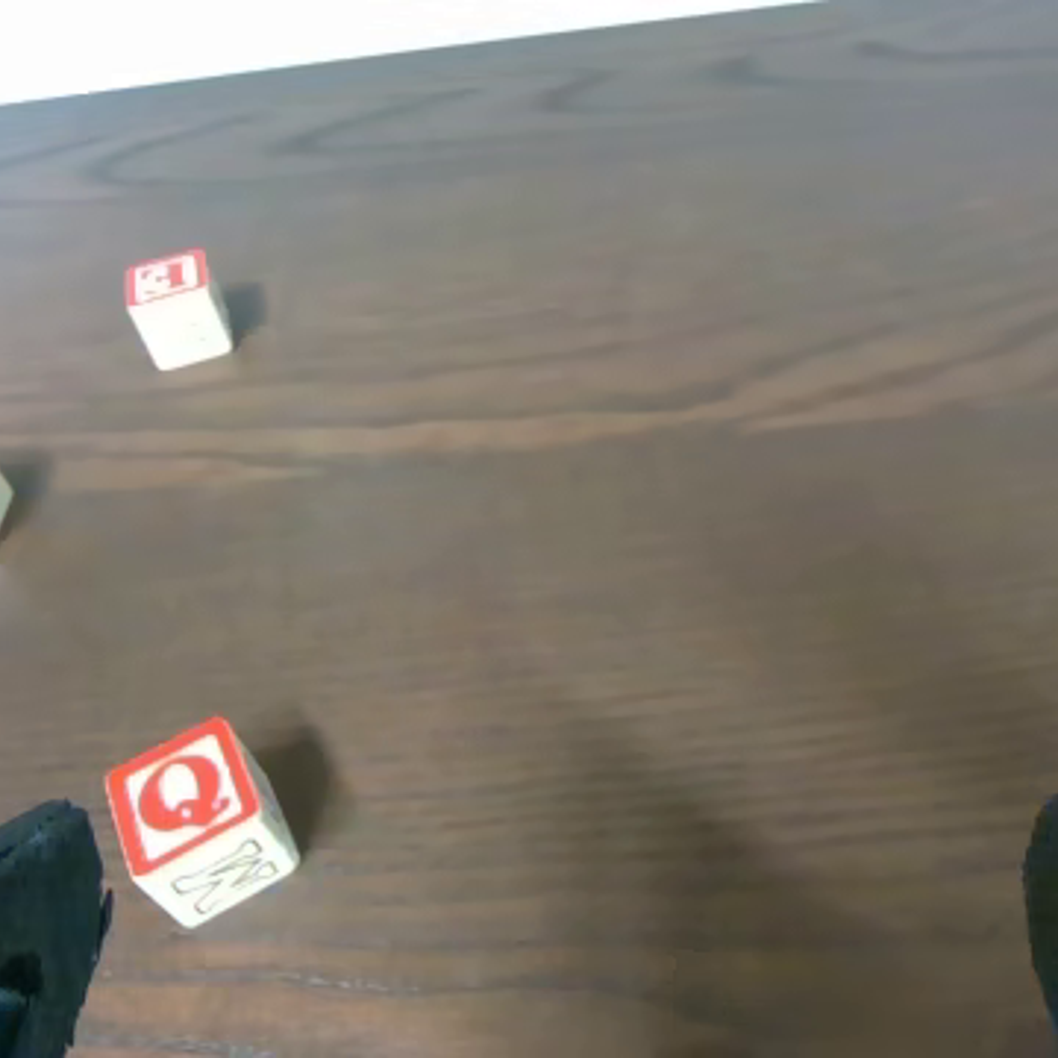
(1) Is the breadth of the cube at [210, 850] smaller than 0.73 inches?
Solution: No
